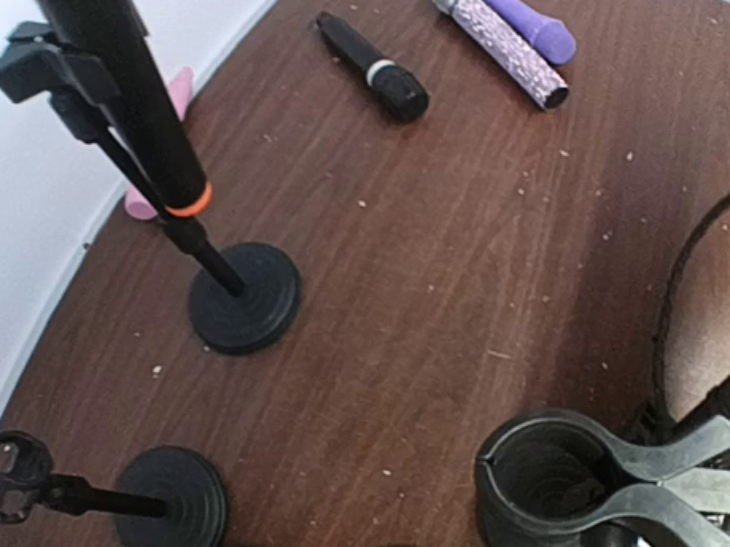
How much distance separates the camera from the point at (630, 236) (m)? 0.446 m
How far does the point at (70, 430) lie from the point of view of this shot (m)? 0.467 m
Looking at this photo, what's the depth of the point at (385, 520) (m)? 0.379 m
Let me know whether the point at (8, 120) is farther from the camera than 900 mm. no
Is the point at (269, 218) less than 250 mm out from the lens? no
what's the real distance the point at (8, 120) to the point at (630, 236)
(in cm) 61.7 cm
